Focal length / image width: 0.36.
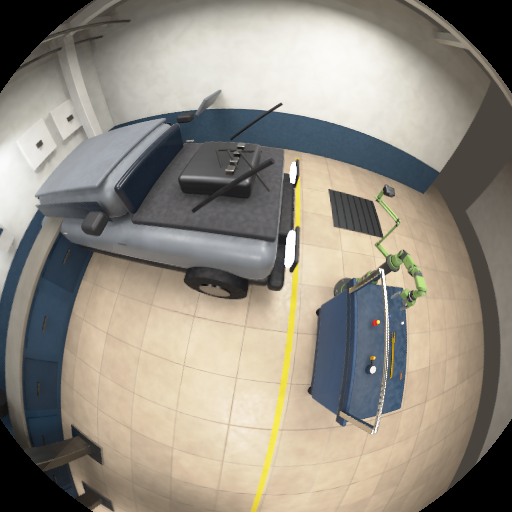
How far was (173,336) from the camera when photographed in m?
1.822

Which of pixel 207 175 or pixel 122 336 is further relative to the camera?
pixel 122 336

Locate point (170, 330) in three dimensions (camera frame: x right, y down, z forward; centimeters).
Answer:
(-99.8, 86.9, 185.1)

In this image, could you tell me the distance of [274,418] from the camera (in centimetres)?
142.8

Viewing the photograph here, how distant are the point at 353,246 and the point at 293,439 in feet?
8.971

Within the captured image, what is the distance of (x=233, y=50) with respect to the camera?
5.675ft

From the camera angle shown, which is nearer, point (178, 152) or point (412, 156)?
point (178, 152)

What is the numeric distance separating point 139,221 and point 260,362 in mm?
1863

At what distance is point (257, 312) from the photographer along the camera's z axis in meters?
2.015

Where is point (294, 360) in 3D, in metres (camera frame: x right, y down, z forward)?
(0.426, 1.157, 1.767)

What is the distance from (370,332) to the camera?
3.661 feet

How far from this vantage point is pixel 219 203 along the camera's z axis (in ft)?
4.868

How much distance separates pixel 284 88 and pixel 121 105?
3919 millimetres

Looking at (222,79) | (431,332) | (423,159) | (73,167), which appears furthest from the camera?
(423,159)

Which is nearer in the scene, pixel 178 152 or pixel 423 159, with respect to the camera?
pixel 178 152

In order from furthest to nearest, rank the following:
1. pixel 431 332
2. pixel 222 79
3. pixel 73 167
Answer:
pixel 222 79, pixel 431 332, pixel 73 167

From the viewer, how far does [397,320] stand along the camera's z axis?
115.0 cm

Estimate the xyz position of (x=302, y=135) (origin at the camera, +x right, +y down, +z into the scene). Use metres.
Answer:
(1.000, -2.591, 3.253)

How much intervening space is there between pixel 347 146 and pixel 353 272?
2.903 meters

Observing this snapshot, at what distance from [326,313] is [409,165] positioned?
172.82 inches

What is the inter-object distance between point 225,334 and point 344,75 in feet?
14.954

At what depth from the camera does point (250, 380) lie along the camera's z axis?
1.650 m

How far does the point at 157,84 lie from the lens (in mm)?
2250
